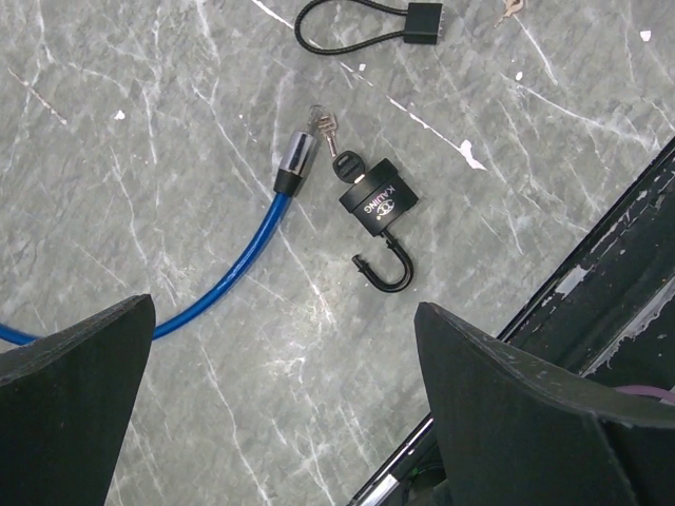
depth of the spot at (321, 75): 17.6 in.
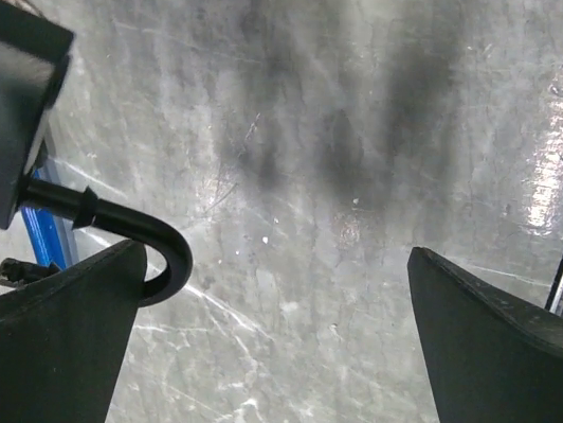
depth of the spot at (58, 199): 4.5 in.
